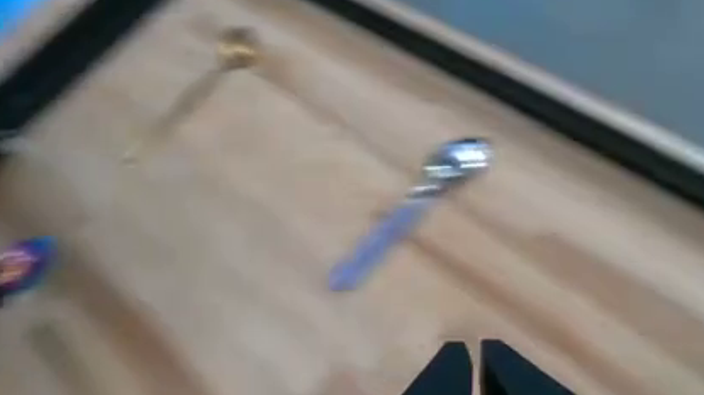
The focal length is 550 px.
**Question:** How far in front of the tool tip does the silver spoon near (462, 158) sit along the approach axis, ignoring sideways offset?
A. 43 in
B. 14 in
C. 8 in
D. 24 in
**Answer:** B

**Question:** How far ahead of your fingertips is the lavender handle near (355, 267), counting only the way the gripper faces?
A. 7 in
B. 12 in
**Answer:** B

